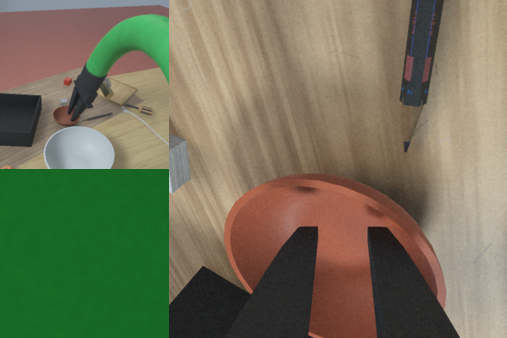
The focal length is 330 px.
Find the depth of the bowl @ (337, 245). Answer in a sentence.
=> The distance from the camera to the bowl @ (337, 245) is 161 millimetres.
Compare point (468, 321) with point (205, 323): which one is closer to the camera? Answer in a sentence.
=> The nearer to the camera, of point (468, 321) and point (205, 323), is point (468, 321).
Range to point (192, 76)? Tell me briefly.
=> Point (192, 76) sits 142 millimetres from the camera.
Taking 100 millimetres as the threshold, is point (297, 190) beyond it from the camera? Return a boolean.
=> true
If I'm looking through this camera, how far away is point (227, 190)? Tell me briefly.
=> The distance from the camera to point (227, 190) is 171 millimetres.
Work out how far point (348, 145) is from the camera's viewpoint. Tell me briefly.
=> The photo places point (348, 145) at a depth of 135 millimetres.
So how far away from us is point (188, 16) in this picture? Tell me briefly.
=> The camera sees point (188, 16) at a depth of 128 millimetres.
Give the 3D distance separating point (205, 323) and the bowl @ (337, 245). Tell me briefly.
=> The distance from point (205, 323) to the bowl @ (337, 245) is 97 millimetres.
